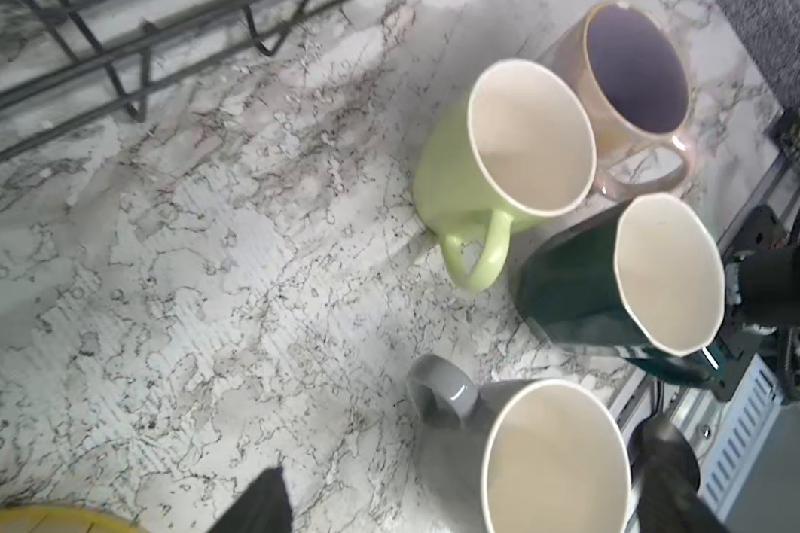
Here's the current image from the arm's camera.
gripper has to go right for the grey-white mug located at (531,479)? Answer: Yep.
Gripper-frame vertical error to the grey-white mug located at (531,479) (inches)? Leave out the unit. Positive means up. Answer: -6.0
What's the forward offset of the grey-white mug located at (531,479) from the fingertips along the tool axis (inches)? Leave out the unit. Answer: 4.6
